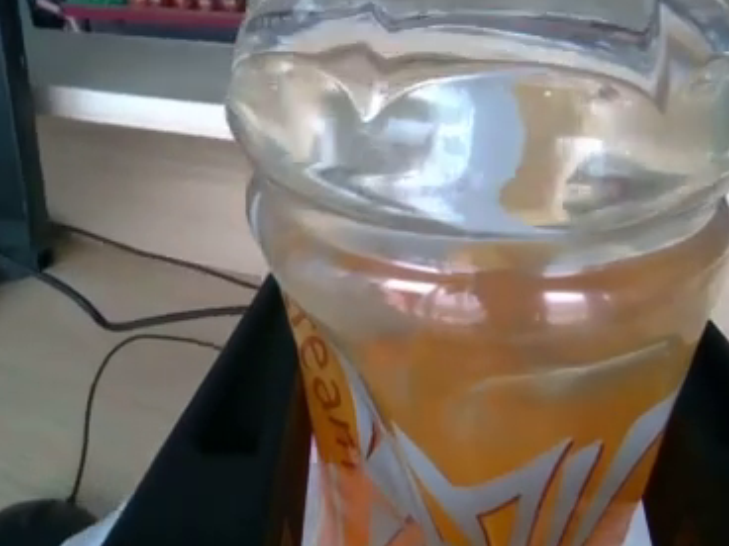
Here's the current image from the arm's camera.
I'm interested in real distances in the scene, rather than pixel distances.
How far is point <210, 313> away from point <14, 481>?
170 mm

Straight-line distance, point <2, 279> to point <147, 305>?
129 mm

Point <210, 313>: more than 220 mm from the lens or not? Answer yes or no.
yes

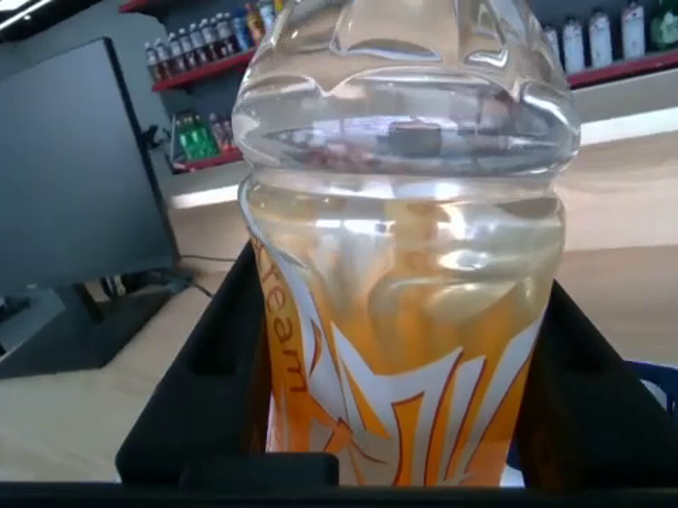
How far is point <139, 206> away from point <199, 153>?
1822 mm

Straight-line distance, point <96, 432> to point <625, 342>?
553 mm

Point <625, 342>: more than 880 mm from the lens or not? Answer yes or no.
no

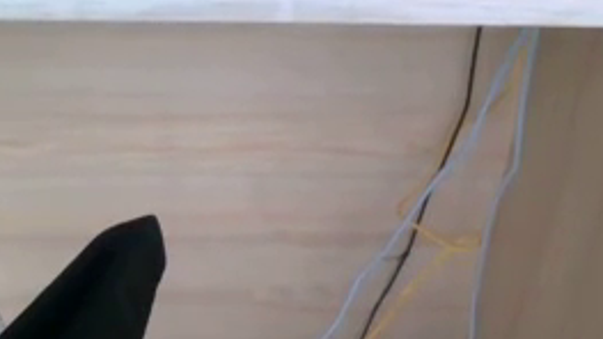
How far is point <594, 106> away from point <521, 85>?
160 mm

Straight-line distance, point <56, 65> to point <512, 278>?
611 mm

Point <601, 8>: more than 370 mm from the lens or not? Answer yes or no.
no

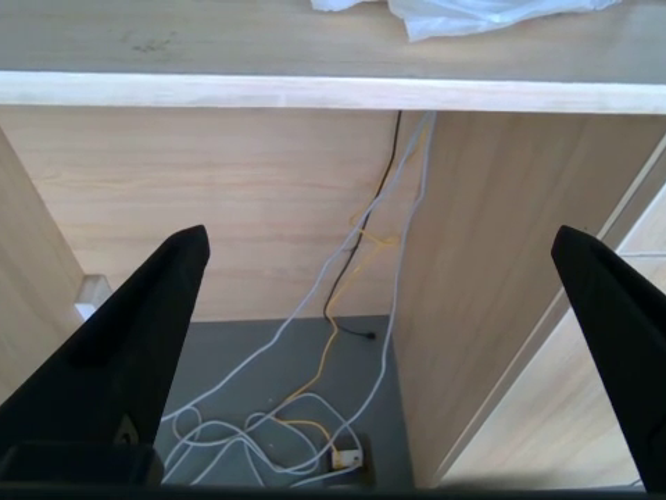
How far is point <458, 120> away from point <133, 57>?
587 mm

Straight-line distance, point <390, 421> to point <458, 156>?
717 mm

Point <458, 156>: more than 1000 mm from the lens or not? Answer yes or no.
no

